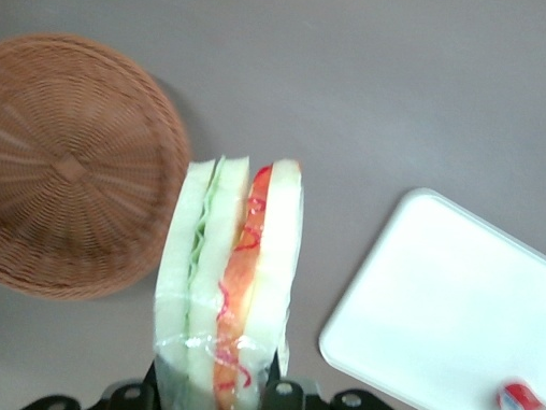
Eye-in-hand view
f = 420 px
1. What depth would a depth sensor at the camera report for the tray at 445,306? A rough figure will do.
56 centimetres
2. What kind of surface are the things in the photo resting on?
They are on a plain, smooth grey surface.
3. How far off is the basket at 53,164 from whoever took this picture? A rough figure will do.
49 centimetres
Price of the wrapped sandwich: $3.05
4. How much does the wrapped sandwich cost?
$3.05
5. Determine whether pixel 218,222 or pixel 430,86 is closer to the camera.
pixel 218,222
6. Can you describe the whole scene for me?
A sandwich in clear wrapping is at the bottom centre, by the black parts of a gripper. A round brown woven basket is on the left and a white tray with rounded corners is on the right. A small red and white object is at the lower right, and the background is plain grey.
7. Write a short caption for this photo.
Wrapped sandwich between basket and tray
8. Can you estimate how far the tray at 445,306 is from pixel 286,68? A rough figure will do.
37 centimetres
